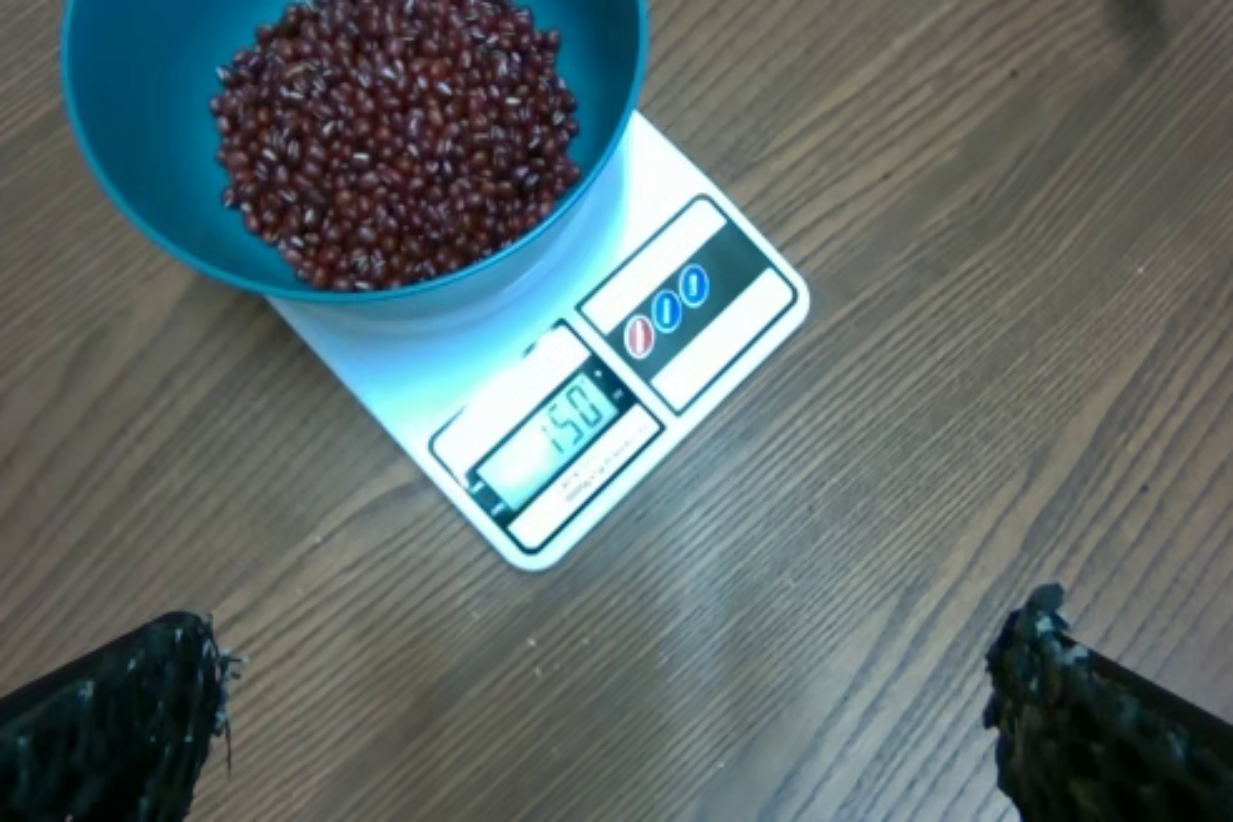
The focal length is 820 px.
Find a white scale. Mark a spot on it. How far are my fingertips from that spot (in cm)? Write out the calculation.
Where the fingertips would meet: pixel (608, 661), depth ≈ 9.5 cm
White scale: pixel (540, 392), depth ≈ 29.7 cm
Forward = object depth - fingertip depth = 29.7 - 9.5 = 20.2 cm
Right of the fingertips ≈ -2.7 cm
Down from the fingertips ≈ -2.7 cm
Straight-line distance = sqrt(forward^2 + right^2 + down^2) = sqrt(20.2^2 + (-2.7)^2 + (-2.7)^2) = 20.6 cm
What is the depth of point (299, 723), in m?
0.288
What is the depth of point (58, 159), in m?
0.331
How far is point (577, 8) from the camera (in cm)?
28.4
